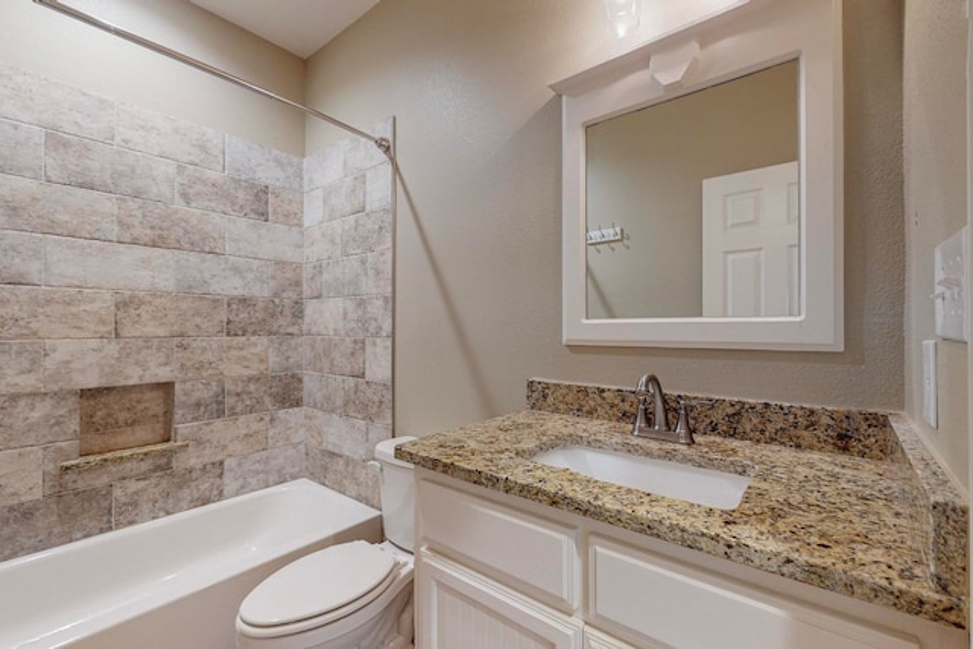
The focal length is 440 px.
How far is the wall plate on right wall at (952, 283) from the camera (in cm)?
57.2
